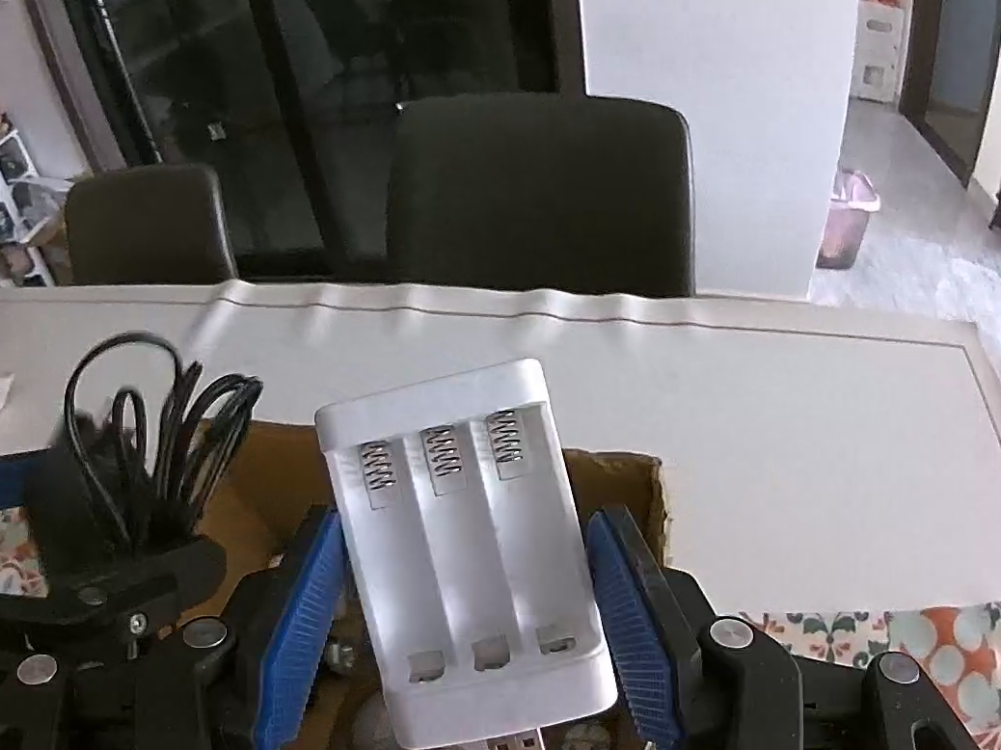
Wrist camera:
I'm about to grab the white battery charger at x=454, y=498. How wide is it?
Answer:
Approximately 4.5 centimeters
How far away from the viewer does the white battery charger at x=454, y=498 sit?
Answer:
Approximately 11.5 centimeters
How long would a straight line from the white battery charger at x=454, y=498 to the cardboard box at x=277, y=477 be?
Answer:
Approximately 21.7 centimeters
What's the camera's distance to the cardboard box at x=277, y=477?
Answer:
Approximately 30.5 centimeters
